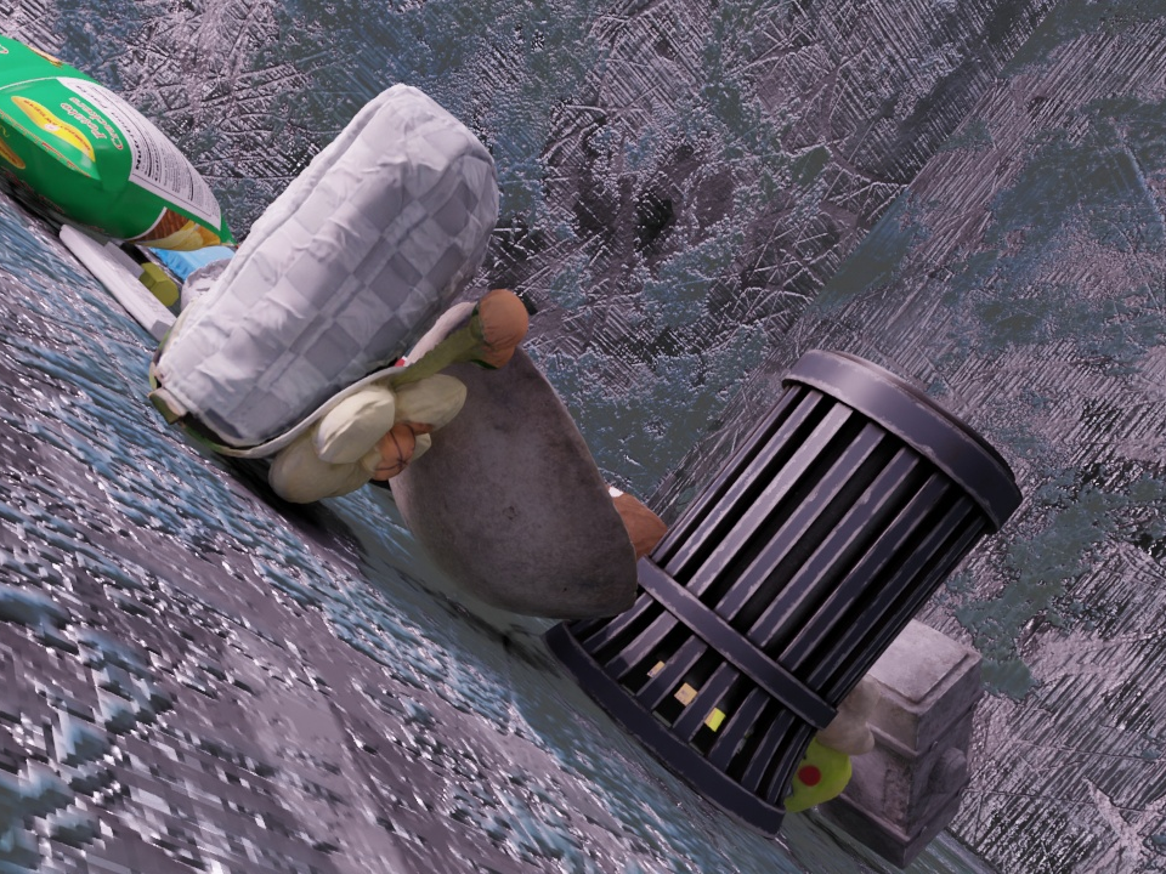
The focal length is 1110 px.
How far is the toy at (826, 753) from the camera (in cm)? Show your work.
Opposite edges: (876, 683), (788, 812)
Real span ≈ 9.9 cm
Span in pixels = sqrt((876 - 788)^2 + (812 - 683)^2) = 156 px
Distance = focal length * real span / span in pixels = 1110 * 9.9 / 156 = 70.4 cm
